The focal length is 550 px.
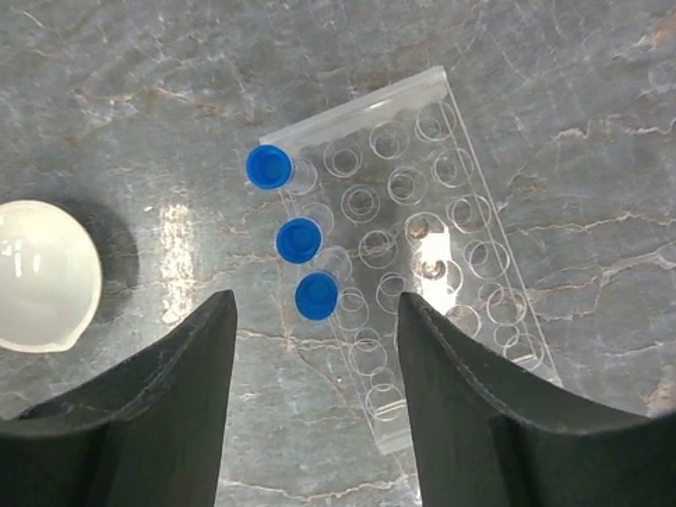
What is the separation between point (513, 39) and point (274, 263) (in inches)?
5.63

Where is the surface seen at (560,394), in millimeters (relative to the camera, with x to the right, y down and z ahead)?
(33, 21, 83)

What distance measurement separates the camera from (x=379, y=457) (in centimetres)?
25.2

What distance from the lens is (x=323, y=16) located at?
23.5 centimetres

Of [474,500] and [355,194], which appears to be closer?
[474,500]

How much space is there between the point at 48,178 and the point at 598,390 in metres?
0.267

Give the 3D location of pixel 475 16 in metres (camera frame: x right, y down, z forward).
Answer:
(0.060, -0.103, 0.233)

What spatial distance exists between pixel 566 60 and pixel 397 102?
75 millimetres

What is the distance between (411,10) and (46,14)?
165 millimetres

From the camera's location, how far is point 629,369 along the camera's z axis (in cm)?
24.4

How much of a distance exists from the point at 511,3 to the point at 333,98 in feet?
0.286

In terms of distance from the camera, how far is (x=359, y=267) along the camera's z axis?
0.244 m

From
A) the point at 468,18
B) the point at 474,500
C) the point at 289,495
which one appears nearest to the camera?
the point at 474,500

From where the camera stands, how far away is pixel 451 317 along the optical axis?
245 mm

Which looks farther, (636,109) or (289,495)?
(289,495)

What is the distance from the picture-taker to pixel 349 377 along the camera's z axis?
24.9cm

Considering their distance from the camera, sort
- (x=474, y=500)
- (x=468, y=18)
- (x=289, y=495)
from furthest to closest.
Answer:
(x=289, y=495)
(x=468, y=18)
(x=474, y=500)

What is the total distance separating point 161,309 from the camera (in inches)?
9.84

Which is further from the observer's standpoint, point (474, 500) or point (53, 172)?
point (53, 172)

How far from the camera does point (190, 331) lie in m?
0.112

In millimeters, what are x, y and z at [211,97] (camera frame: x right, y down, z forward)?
(-57, -70, 240)

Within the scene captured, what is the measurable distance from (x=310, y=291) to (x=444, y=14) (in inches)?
5.76

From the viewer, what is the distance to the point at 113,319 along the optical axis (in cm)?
25.1
